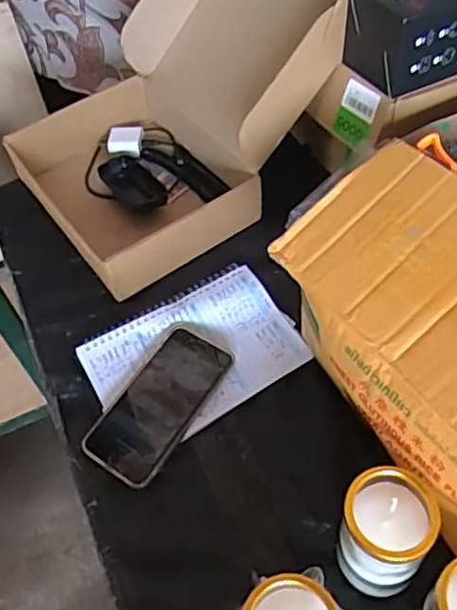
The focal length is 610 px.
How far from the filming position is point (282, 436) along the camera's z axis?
1.911ft

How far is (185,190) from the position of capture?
796 mm

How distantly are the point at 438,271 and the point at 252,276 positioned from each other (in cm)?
25.7

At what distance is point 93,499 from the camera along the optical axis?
568mm

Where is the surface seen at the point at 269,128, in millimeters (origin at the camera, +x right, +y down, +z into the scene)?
(46, -194, 665)

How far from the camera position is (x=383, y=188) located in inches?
19.73

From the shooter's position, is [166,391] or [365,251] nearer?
[365,251]

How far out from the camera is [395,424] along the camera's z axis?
462mm

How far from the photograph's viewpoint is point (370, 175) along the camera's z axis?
1.672 ft

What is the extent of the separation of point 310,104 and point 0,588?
44.94 inches

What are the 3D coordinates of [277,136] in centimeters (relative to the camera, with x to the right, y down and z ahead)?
(5.5, -18.9, 67.9)

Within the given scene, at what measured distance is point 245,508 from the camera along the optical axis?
0.56 meters

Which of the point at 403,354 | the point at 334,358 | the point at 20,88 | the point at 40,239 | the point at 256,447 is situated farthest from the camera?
the point at 20,88

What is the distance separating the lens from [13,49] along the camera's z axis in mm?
1117

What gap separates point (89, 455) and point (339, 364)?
25.8 cm

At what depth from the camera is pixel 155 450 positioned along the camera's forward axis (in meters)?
0.59

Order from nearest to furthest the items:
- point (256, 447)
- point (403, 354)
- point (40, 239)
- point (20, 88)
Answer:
1. point (403, 354)
2. point (256, 447)
3. point (40, 239)
4. point (20, 88)

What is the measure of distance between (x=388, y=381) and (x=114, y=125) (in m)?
0.57

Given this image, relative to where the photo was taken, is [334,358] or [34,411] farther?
[34,411]

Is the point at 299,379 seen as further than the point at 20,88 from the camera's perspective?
No

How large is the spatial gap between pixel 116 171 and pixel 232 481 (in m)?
0.44

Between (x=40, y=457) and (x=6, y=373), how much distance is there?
0.22 meters

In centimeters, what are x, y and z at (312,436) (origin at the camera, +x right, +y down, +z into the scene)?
(7.8, 12.2, 57.4)
